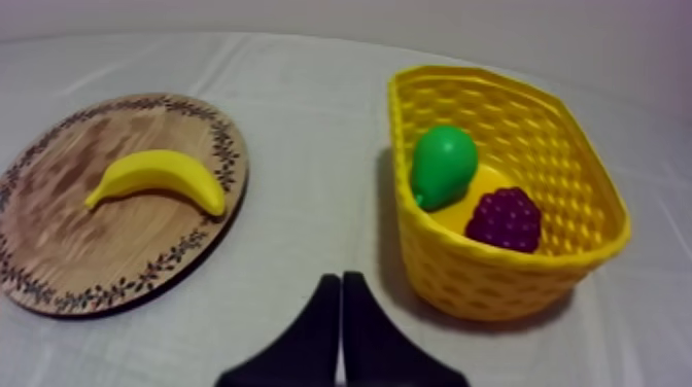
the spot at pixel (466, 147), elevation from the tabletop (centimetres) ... 5.3
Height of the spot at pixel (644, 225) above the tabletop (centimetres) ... 0.0
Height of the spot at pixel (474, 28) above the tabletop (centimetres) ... 5.3
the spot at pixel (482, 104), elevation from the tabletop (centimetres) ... 6.7
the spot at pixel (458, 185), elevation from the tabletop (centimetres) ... 2.6
